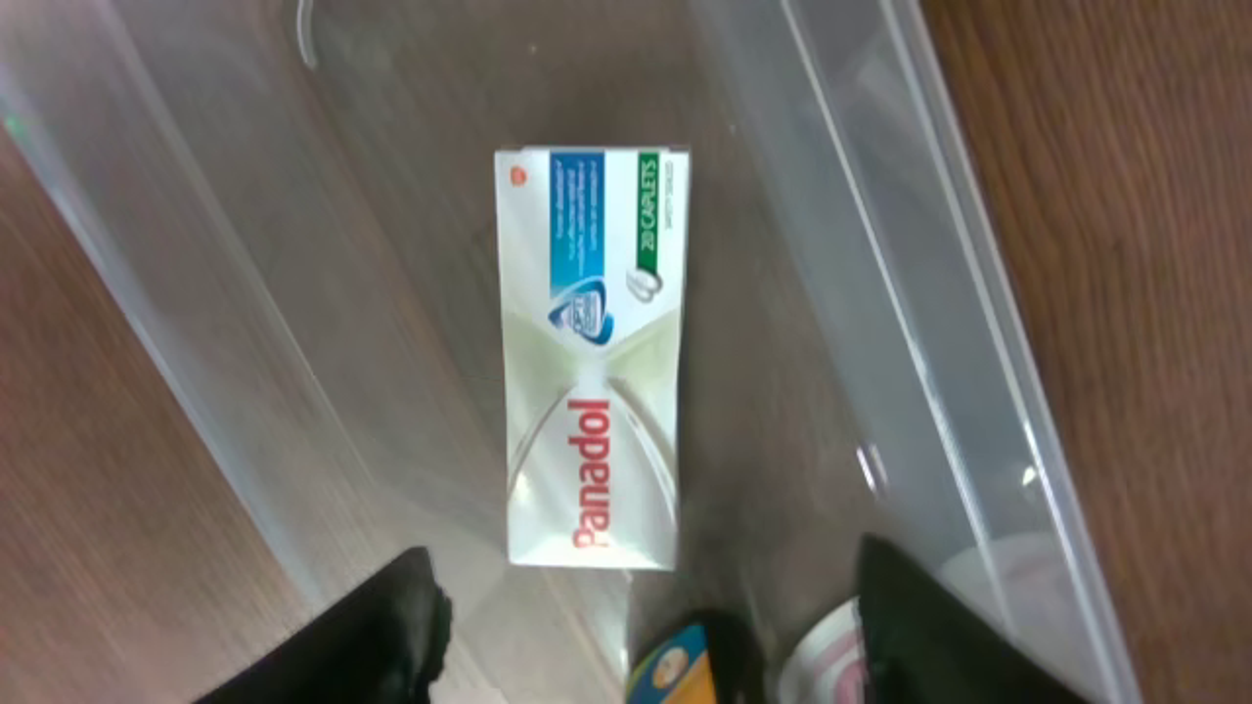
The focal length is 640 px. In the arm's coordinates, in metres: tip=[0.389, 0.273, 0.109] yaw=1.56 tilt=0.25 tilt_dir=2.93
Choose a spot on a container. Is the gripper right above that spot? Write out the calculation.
Container: at (259, 137)
Where the gripper would land: (606, 417)
Error right in the picture ~ -0.105 m
Error up in the picture ~ 0.080 m
Picture right, in the arm's axes = (cos(yaw), sin(yaw)) = (cos(1.56), sin(1.56)) = (0.011, 1.000)
Picture up, in the arm's axes = (-sin(yaw), cos(yaw)) = (-1.000, 0.011)
Move = error right * picture right + error up * picture up = -0.105 * (0.011, 1.000) + 0.080 * (-1.000, 0.011) = (-0.081, -0.104) m
Goal = tip + move = (0.389, 0.273) + (-0.081, -0.104) = (0.308, 0.169) m
Distance to move = sqrt((-0.081)**2 + (-0.104)**2) = 0.132 m
Lined up (within 0.02 m)? 0.132 >= 0.02, so no
